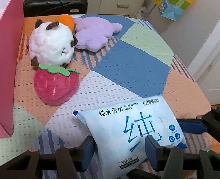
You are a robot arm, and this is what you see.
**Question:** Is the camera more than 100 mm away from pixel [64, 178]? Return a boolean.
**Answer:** False

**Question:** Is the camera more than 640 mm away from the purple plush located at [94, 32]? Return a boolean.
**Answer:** False

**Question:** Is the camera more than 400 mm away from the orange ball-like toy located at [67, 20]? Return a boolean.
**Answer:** False

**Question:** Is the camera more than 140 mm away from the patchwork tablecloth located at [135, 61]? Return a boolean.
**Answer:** True

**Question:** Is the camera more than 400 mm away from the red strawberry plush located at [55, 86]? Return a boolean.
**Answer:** False

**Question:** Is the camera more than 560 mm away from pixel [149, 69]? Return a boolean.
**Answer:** False

